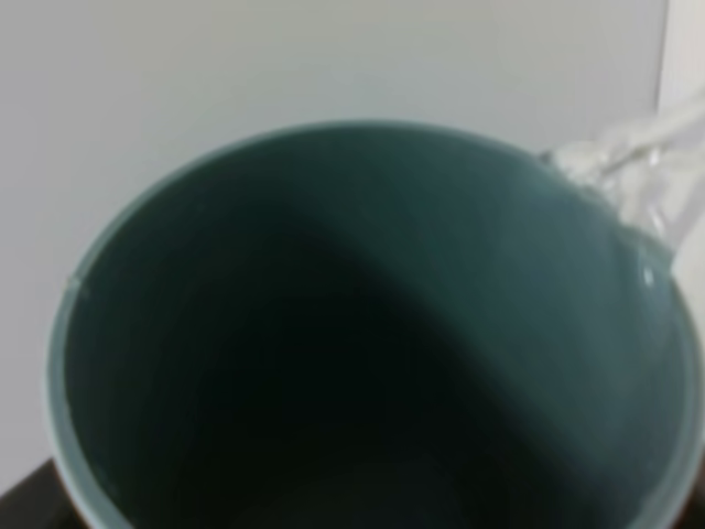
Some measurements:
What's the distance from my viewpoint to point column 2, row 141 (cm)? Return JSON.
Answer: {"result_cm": 32.2}
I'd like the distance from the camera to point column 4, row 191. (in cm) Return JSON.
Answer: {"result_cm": 32.1}
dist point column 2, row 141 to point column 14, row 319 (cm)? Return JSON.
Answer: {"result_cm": 8.5}
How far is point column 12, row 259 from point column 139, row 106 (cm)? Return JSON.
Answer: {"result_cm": 9.4}
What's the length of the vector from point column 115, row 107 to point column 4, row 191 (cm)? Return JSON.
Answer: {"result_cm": 6.5}
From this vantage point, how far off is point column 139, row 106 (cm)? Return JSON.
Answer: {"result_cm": 32.8}
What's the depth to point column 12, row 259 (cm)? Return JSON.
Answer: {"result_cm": 31.9}
